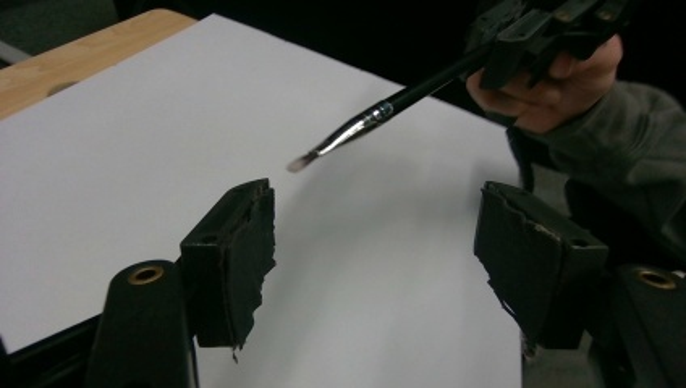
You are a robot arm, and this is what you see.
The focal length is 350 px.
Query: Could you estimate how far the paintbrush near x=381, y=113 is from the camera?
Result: Approximately 10.1 centimetres.
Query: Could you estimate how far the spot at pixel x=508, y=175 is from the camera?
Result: Approximately 44.0 centimetres.
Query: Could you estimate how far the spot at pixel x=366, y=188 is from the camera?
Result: Approximately 36.8 centimetres.
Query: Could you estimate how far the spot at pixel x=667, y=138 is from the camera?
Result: Approximately 25.9 centimetres.
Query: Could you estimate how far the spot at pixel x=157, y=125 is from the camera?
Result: Approximately 35.9 centimetres.
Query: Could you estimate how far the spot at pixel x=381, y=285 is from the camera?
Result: Approximately 29.6 centimetres.
